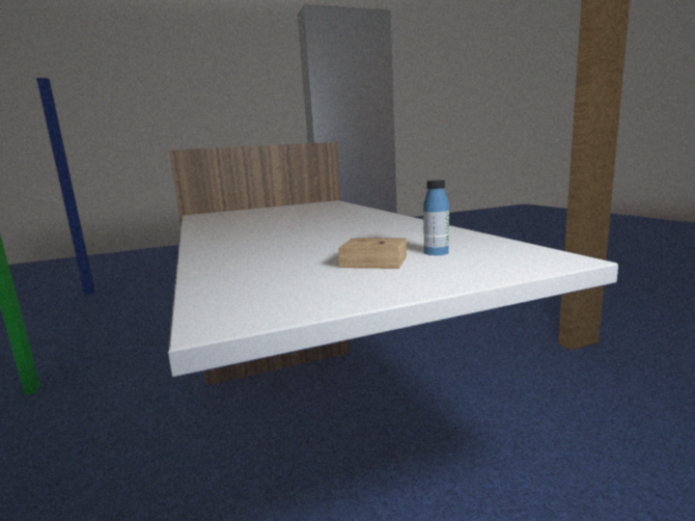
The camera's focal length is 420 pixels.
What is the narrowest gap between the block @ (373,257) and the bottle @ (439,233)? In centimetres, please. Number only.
3.6
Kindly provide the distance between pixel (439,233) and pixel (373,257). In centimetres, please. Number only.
13.3
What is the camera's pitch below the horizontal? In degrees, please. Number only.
14
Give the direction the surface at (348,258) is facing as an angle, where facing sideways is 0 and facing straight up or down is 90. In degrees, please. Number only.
0
